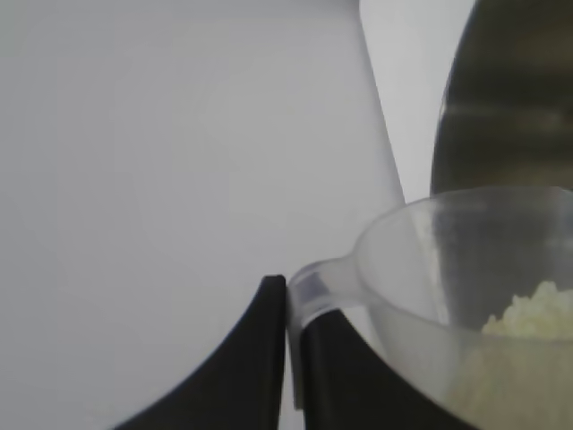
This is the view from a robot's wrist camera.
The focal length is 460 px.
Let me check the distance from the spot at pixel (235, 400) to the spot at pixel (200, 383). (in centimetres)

0.8

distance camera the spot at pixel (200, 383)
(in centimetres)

7.3

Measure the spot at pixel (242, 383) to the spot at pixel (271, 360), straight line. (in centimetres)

0.9

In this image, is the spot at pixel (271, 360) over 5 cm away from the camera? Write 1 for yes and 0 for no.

1

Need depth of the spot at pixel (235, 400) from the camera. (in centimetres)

6.7

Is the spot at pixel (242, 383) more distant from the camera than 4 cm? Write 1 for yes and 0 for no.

1

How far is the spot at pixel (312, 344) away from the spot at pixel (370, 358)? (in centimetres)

1.1

